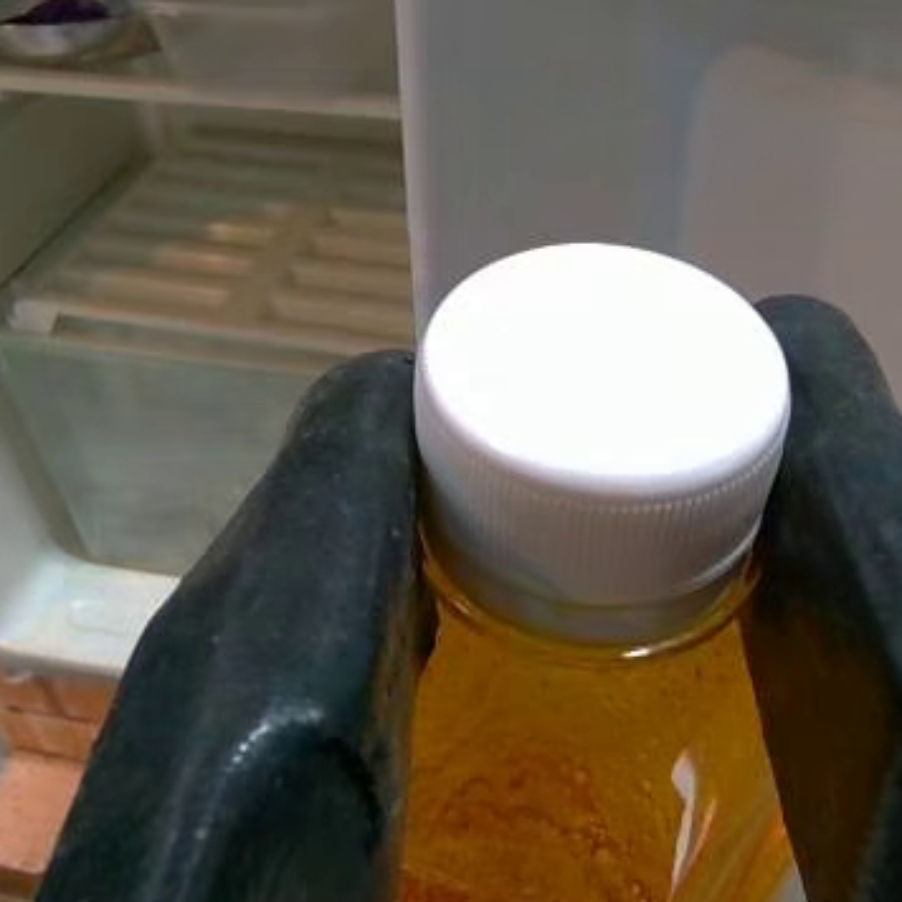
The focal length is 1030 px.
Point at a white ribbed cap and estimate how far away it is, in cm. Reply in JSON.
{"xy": [601, 391], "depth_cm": 7.3}
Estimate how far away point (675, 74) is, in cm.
23.7
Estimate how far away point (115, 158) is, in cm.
82.3
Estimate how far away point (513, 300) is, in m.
0.082
